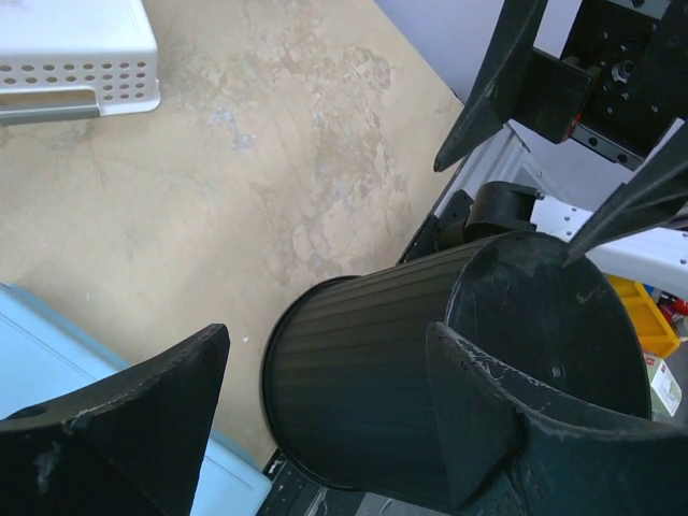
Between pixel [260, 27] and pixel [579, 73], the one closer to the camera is pixel [579, 73].
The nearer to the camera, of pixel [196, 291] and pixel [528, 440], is pixel [528, 440].
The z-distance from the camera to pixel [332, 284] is 49.5 cm.
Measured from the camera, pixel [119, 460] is 7.5 cm away.
